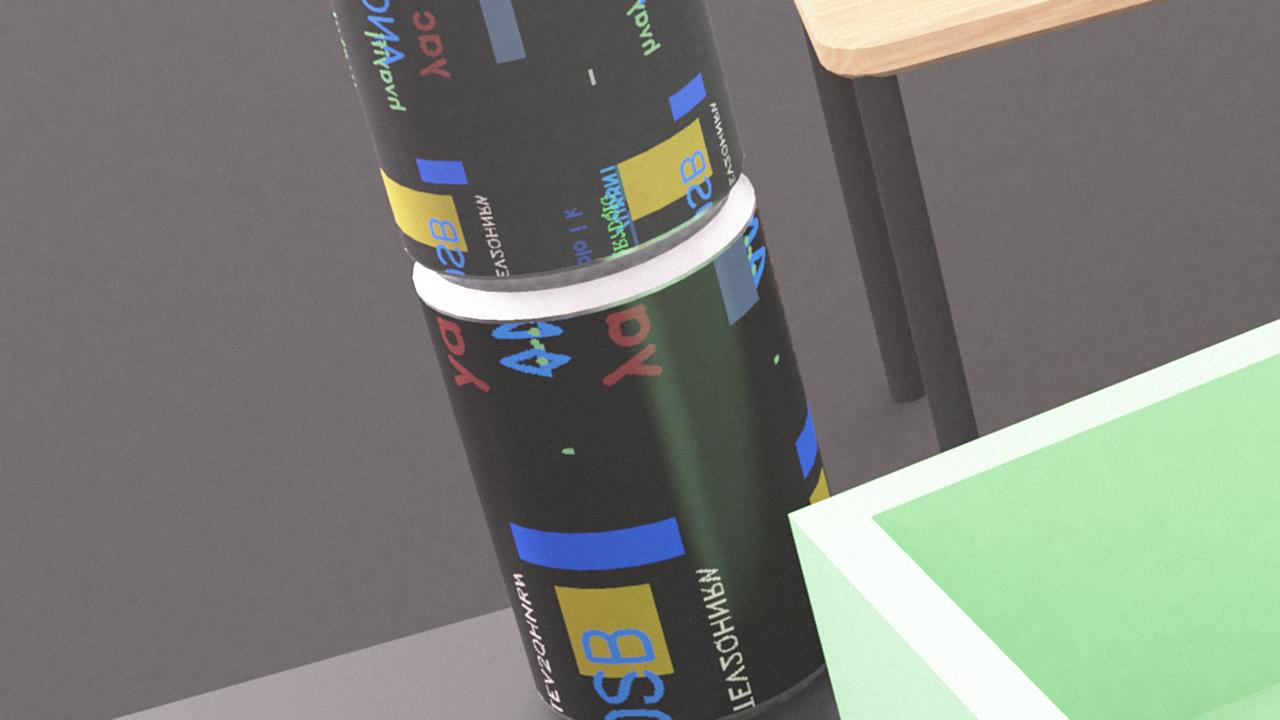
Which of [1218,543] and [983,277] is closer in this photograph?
[1218,543]

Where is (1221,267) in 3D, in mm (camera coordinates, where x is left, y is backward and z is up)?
(-466, -2925, 74)

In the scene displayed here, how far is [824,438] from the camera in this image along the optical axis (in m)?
2.832

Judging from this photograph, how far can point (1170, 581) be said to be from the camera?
2.381ft

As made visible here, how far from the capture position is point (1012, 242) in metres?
3.056

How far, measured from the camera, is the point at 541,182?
0.725 m

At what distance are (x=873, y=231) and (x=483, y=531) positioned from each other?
1.251 feet

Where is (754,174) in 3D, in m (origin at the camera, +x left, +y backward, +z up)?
(-0.104, -3.306, 0.168)

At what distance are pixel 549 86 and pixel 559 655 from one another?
135 mm

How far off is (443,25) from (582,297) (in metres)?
0.064

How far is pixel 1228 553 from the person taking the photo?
0.728m

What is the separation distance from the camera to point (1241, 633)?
736 millimetres

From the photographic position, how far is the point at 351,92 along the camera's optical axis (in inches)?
146.81

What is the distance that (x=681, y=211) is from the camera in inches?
29.03

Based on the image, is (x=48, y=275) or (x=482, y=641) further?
(x=48, y=275)

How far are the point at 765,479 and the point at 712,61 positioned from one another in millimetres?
89

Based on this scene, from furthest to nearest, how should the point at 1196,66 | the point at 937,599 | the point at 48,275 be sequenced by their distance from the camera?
the point at 48,275 → the point at 1196,66 → the point at 937,599
